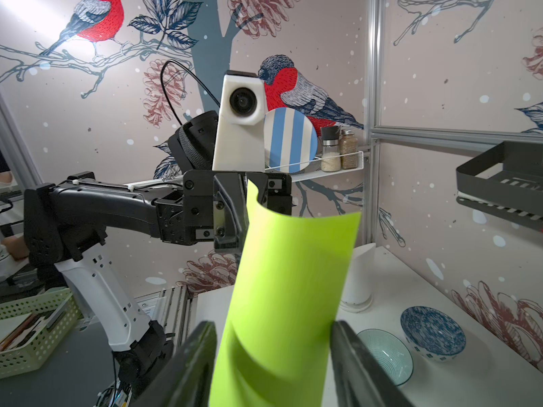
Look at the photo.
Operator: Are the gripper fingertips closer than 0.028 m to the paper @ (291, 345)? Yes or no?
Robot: Yes.
